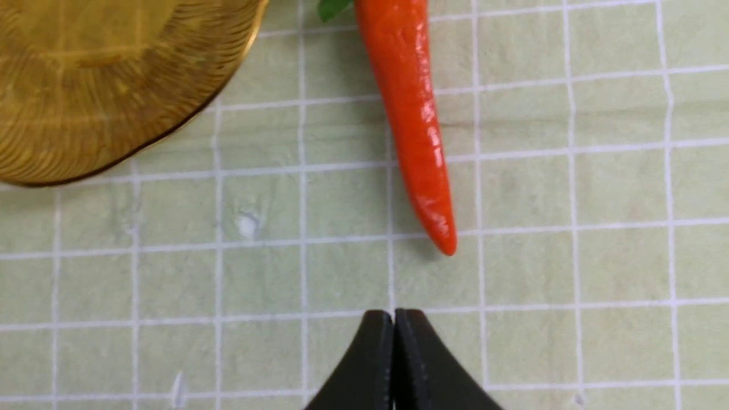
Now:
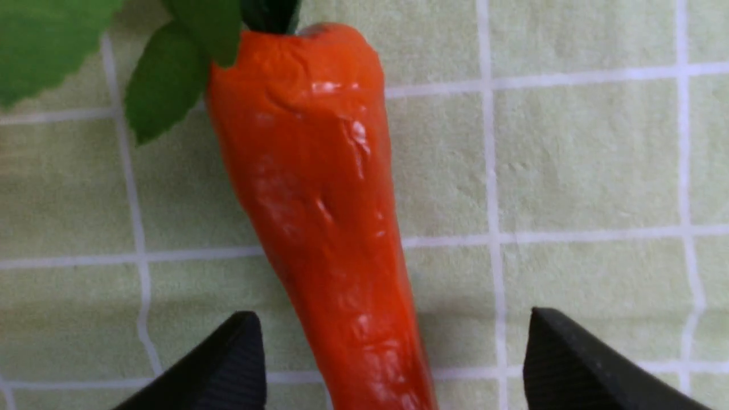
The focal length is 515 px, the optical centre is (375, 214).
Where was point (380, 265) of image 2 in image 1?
[421, 67]
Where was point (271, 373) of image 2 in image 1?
[363, 162]
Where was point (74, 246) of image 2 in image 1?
[270, 97]
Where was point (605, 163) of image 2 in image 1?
[526, 50]
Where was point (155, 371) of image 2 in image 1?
[304, 159]
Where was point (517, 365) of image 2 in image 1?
[485, 154]
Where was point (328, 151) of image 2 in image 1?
[400, 16]
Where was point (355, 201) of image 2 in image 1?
[411, 37]
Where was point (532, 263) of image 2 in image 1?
[494, 99]
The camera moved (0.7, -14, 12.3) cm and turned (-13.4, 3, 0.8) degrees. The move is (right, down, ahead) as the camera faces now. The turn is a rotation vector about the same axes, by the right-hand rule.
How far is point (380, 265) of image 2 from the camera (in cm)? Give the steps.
In image 1: (421, 67)
Lens distortion: small
With the camera's turn undone = (421, 67) rotated by (13.4, -3, -0.8) degrees = (394, -75)
Parallax in y = -75 − 265 = -340 px
Pixels from centre = -75 − 214 = -289 px
Depth = (focal length × move down − pixels from centre × move ahead) ÷ parallax = (515 × (-14) − (-289) × 12.3) ÷ (-340) = (-7210 − (-3554.7)) ÷ (-340) = -3655.3 ÷ (-340) = 10.8 cm
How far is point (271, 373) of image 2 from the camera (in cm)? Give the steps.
In image 1: (363, 162)
Lens distortion: small
With the camera's turn undone = (363, 162) rotated by (13.4, -3, -0.8) degrees = (333, 35)
Parallax in y = 35 − 373 = -338 px
Pixels from centre = 35 − 214 = -179 px
Depth = (focal length × move down − pixels from centre × move ahead) ÷ parallax = (515 × (-14) − (-179) × 12.3) ÷ (-338) = (-7210 − (-2201.7)) ÷ (-338) = -5008.3 ÷ (-338) = 14.8 cm
